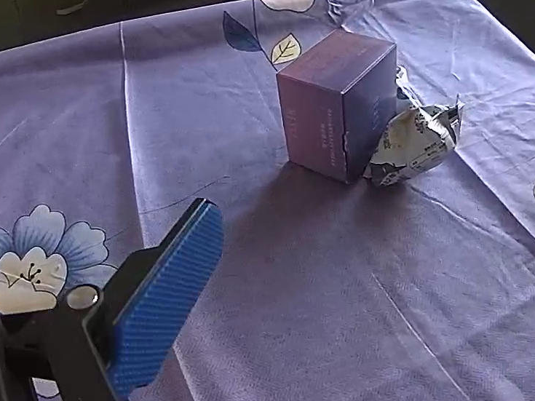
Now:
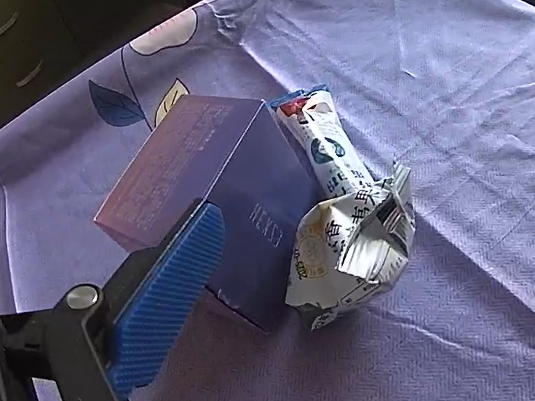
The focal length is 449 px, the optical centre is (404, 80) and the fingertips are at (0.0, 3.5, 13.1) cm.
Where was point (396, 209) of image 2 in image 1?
[457, 117]
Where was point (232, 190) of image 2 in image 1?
[357, 94]
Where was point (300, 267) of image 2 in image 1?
[386, 142]
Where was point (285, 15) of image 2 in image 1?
[377, 18]
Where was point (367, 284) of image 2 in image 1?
[432, 151]
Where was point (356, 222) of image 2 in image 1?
[433, 118]
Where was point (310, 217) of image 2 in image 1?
[400, 116]
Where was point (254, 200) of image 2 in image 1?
[368, 102]
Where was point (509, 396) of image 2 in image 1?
[490, 256]
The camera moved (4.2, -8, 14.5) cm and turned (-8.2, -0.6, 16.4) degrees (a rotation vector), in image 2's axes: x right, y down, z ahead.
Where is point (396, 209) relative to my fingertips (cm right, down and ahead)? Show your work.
Same point in image 1: (457, 117)
Lens distortion: small
With the camera's turn undone = (457, 117) rotated by (8.2, 0.6, -16.4) degrees = (461, 36)
Shift in y = 36 - 209 = -173 px
Pixels from centre = 36 - 80 = -44 px
Depth = (focal length * move down - pixels from centre * move ahead) / shift = (449 * (-8) - (-44) * 14.5) / (-173) = (-3592 - (-638)) / (-173) = -2954 / (-173) = 17.1 cm
Right of the camera: about -0.3 cm
Down from the camera: about 5.1 cm
From the fingertips = (right, down, depth) - fingertips = (-0.3, 5.1, 17.1) - (0.0, 3.5, 13.1) = (-0.3, 1.6, 4.0) cm
Between the fingers? no
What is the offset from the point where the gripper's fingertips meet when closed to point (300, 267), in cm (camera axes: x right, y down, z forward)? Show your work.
Same point in image 1: (386, 142)
Lens distortion: too large to triangulate
Depth: about 17.8 cm
Right of the camera: about -4.5 cm
Down from the camera: about 8.1 cm
From the fingertips = (right, down, depth) - fingertips = (-4.5, 8.1, 17.8) - (0.0, 3.5, 13.1) = (-4.5, 4.6, 4.7) cm
Between the fingers? no
